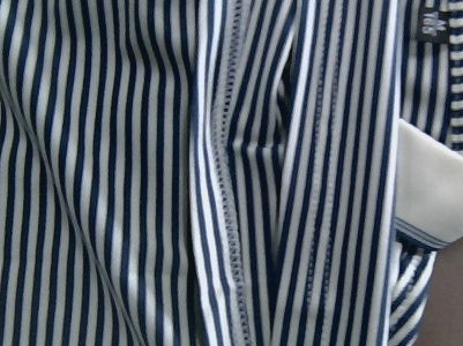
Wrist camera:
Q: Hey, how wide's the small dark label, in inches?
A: That'd be about 0.5 in.
